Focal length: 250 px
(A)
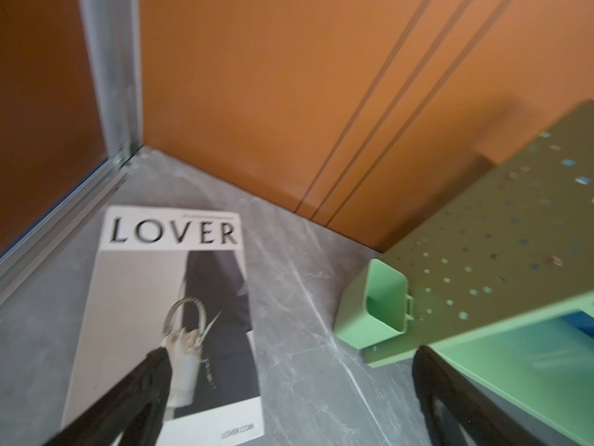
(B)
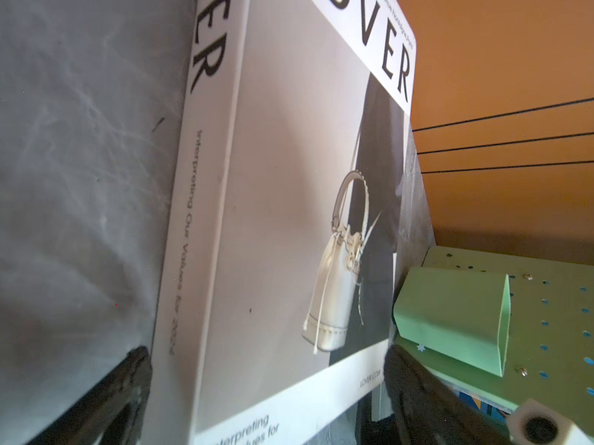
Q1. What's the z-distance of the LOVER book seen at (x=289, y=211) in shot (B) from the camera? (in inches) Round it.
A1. Somewhere near 4 inches.

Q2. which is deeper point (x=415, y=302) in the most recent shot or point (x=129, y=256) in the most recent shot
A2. Point (x=415, y=302) in the most recent shot, I'd say.

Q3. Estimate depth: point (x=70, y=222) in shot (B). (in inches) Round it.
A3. Roughly 3 inches from the viewpoint.

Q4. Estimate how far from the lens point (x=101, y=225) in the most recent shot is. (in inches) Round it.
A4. Somewhere near 4 inches.

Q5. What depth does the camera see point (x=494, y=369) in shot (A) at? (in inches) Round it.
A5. 13 inches from the camera.

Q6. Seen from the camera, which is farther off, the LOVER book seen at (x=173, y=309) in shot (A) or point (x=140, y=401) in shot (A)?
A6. The LOVER book seen at (x=173, y=309) in shot (A) is deeper.

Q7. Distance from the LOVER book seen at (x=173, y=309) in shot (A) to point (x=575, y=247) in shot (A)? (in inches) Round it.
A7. Best guess: 15 inches.

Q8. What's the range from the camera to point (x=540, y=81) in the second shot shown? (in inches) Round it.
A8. 11 inches or so.

